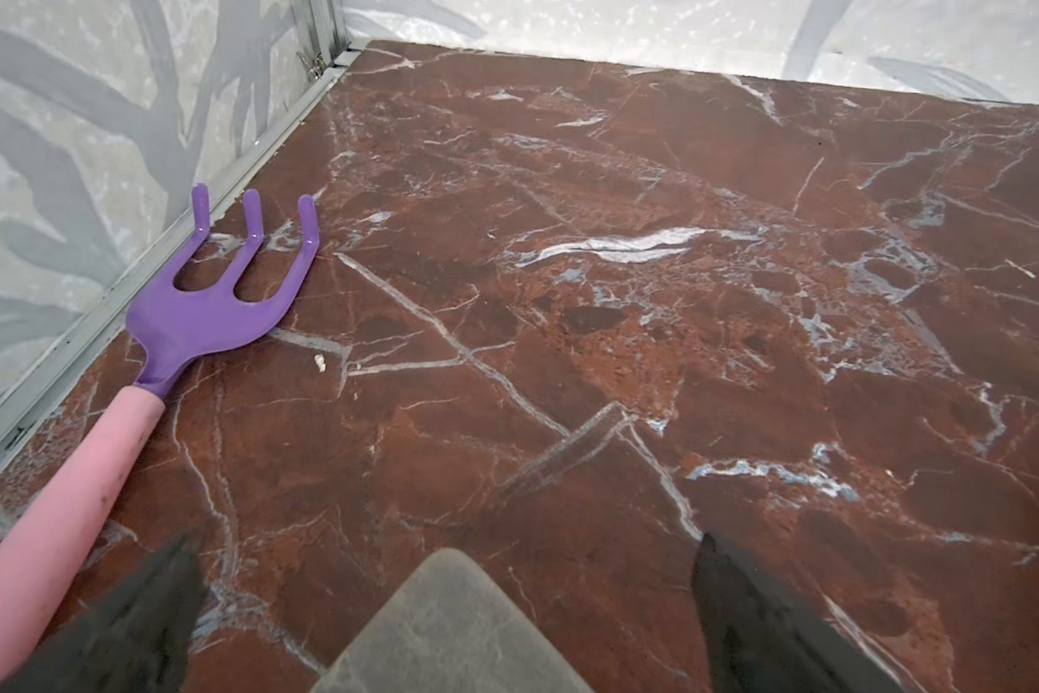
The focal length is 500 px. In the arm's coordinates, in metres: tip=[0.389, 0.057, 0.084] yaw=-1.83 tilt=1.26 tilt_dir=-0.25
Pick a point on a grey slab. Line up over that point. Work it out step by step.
Grey slab: pixel (450, 656)
Where the gripper would land: (450, 627)
Gap right in the picture ~ 0.000 m
Gap up in the picture ~ -0.006 m
Picture right, in the arm's axes = (cos(yaw), sin(yaw)) = (cos(-1.83), sin(-1.83)) = (-0.256, -0.967)
Picture up, in the arm's axes = (-sin(yaw), cos(yaw)) = (0.967, -0.256)
Move = gap right * picture right + gap up * picture up = 0.000 * (-0.256, -0.967) + (-0.006) * (0.967, -0.256) = (-0.006, 0.002) m
Target = tip + move = (0.389, 0.057) + (-0.006, 0.002) = (0.383, 0.059) m
Length of the move = sqrt((-0.006)**2 + 0.002**2) = 0.006 m
Already lined up (within 0.02 m)? 0.006 < 0.02, so yes
